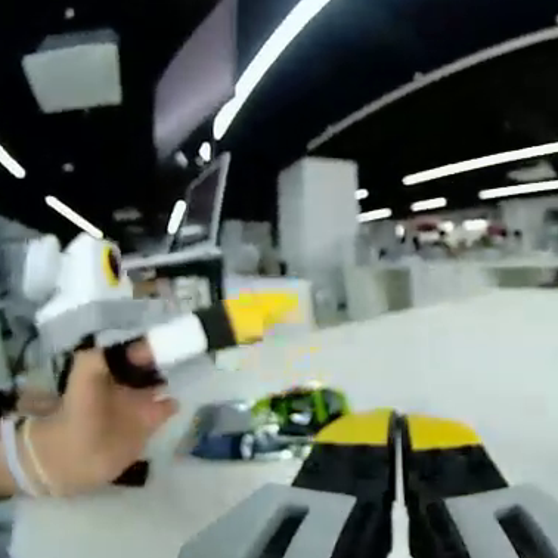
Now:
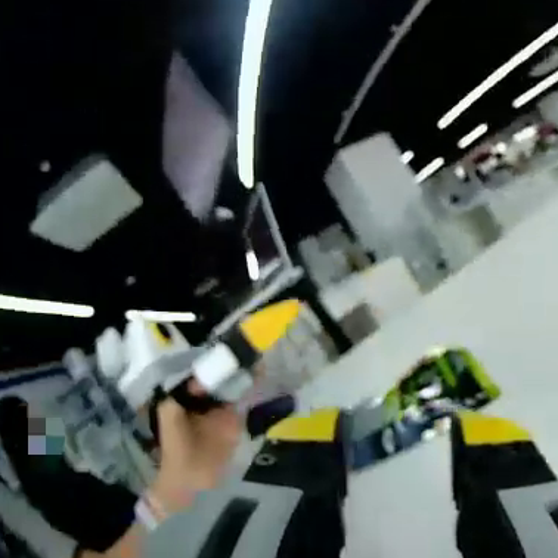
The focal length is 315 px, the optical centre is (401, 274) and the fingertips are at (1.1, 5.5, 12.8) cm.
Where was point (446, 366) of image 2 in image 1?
[320, 402]
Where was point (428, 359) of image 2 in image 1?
[304, 388]
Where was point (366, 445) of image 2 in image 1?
[223, 442]
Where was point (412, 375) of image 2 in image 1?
[285, 397]
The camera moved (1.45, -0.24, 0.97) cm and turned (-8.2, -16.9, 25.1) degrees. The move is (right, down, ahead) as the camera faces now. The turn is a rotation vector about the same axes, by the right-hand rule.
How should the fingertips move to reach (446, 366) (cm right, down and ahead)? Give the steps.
Same point in image 1: (320, 402)
Lens distortion: too large to triangulate
Depth ≈ 28.3 cm
Right of the camera ≈ 4.2 cm
Down from the camera ≈ 8.6 cm
Offset = (right, down, depth) - fingertips = (4.2, 8.6, 28.3) - (1.1, 5.5, 12.8) = (3.1, 3.1, 15.5) cm
Between the fingers? no
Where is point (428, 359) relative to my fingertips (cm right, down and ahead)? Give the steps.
Same point in image 1: (304, 388)
Lens distortion: too large to triangulate
Depth ≈ 32.0 cm
Right of the camera ≈ 2.8 cm
Down from the camera ≈ 8.9 cm
Offset = (right, down, depth) - fingertips = (2.8, 8.9, 32.0) - (1.1, 5.5, 12.8) = (1.7, 3.4, 19.2) cm
Between the fingers? no
